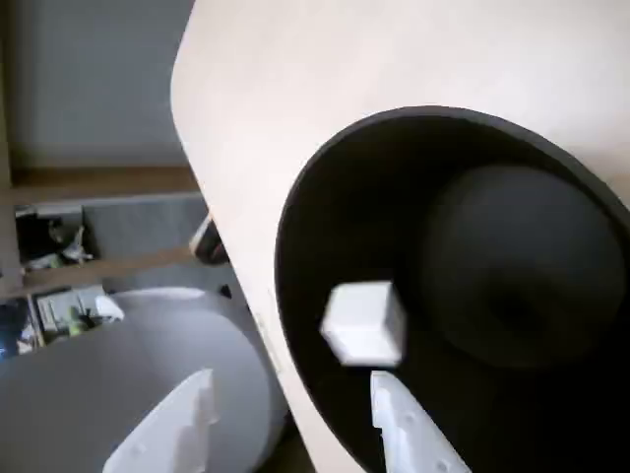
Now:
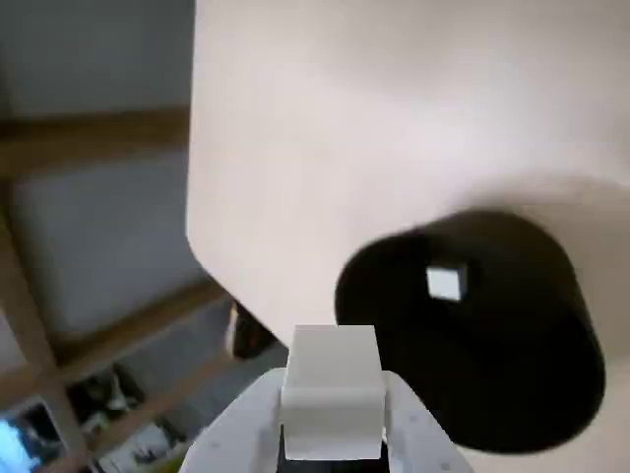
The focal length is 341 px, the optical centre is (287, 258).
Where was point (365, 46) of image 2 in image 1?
[461, 17]
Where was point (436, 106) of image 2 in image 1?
[521, 120]
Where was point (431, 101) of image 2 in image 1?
[518, 110]
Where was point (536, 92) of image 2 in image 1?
out of view
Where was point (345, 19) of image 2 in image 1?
out of view
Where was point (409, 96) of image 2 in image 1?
[492, 95]
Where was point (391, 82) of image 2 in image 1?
[476, 71]
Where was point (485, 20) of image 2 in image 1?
out of view
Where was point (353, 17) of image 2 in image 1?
out of view
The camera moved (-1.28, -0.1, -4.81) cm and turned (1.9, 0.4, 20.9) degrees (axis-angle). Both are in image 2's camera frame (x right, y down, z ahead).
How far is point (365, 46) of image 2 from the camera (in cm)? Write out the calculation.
Same point in image 1: (461, 17)
Lens distortion: small
With the camera's turn undone = (461, 17) rotated by (-1.9, -0.4, -20.9) degrees = (361, -10)
Disparity in y = -10 - 46 = -56 px
Pixels from centre = -10 - 258 = -268 px
Depth = (focal length · move down - pixels from centre · move ahead) / disparity = (341 · (-0.1) - (-268) · (-4.81)) / (-56) = (-34.1 - 1289.08) / (-56) = -1323.18 / (-56) = 23.6 cm
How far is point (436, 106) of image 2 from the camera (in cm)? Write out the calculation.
Same point in image 1: (521, 120)
Lens distortion: small
With the camera's turn undone = (521, 120) rotated by (-1.9, -0.4, -20.9) degrees = (453, 61)
Disparity in y = 61 - 106 = -45 px
Pixels from centre = 61 - 258 = -197 px
Depth = (focal length · move down - pixels from centre · move ahead) / disparity = (341 · (-0.1) - (-197) · (-4.81)) / (-45) = (-34.1 - 947.57) / (-45) = -981.67 / (-45) = 21.8 cm
